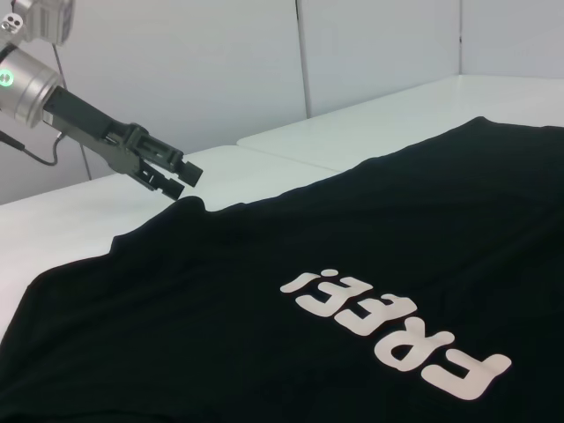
| the surface at (201, 152) z distance from camera | 849 mm. |
| the surface at (297, 325) z distance from camera | 366 mm. |
| the surface at (539, 276) z distance from camera | 387 mm. |
| the surface at (139, 407) z distance from camera | 308 mm. |
| the surface at (480, 133) z distance from camera | 750 mm. |
| the surface at (270, 155) z distance from camera | 785 mm. |
| depth at the surface at (545, 246) | 429 mm. |
